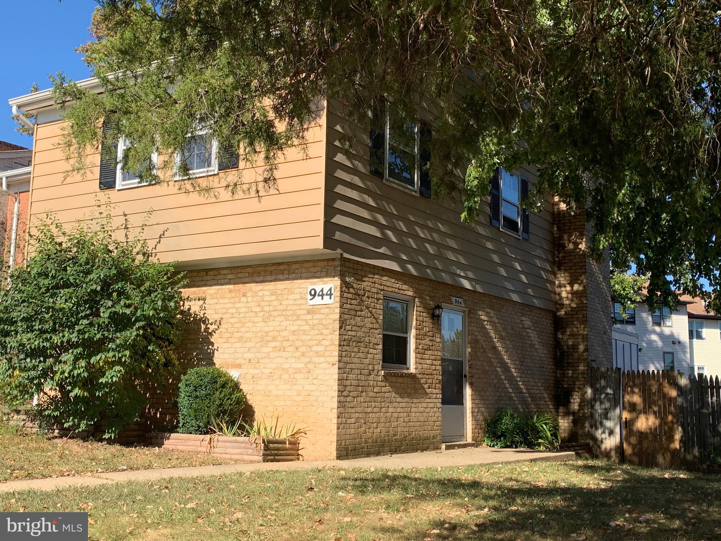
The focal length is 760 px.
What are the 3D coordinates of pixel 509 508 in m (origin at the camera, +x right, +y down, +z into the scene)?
(1.38, 2.20, 7.03)

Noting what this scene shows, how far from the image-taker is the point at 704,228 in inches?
387

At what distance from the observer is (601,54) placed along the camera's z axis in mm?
8758

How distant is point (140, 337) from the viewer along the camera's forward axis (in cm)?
1130

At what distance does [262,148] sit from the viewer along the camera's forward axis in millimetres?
10125

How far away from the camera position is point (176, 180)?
12258 millimetres

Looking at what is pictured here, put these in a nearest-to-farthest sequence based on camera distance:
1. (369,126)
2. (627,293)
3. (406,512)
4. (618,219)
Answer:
1. (406,512)
2. (369,126)
3. (618,219)
4. (627,293)

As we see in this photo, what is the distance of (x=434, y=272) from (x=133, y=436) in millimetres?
5588

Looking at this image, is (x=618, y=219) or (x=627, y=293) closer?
(x=618, y=219)

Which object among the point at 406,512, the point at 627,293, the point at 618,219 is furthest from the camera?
the point at 627,293

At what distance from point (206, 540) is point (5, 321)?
7.36 metres

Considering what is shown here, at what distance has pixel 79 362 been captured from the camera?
35.7 ft

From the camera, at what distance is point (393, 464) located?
34.2 ft

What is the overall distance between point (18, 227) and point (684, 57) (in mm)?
15716

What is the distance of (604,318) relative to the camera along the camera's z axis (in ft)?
59.5

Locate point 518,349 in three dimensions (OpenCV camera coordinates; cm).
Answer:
(327, 165, 1572)

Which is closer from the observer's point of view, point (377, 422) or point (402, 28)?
point (402, 28)

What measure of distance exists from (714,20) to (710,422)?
7463mm

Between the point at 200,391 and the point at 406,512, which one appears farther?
the point at 200,391

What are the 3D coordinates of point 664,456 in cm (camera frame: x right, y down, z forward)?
(521, 319, 1299)

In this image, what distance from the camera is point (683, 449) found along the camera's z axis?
12758 mm

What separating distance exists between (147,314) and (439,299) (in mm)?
4965

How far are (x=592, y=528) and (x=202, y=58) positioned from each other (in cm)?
561
